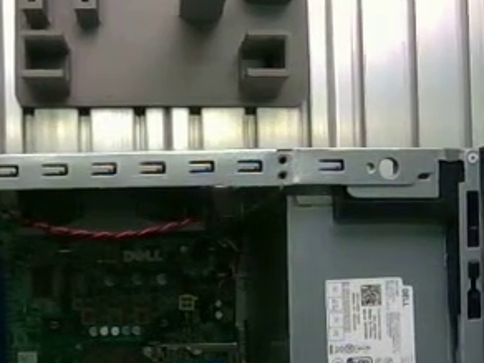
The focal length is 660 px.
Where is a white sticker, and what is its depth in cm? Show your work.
Pixel: (367, 310)
Edges: (329, 360), (415, 357)
Size in pixels = sqrt((415 - 329)^2 + (360 - 357)^2) = 86 px
Actual size: about 4.2 cm
Depth = focal length * actual size / size in pixels = 660 * 4.2 / 86 = 32.2 cm
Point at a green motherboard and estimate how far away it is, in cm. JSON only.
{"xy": [32, 340], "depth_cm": 44.9}
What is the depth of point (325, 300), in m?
0.315
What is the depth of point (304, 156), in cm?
30.0
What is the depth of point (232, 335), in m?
0.451
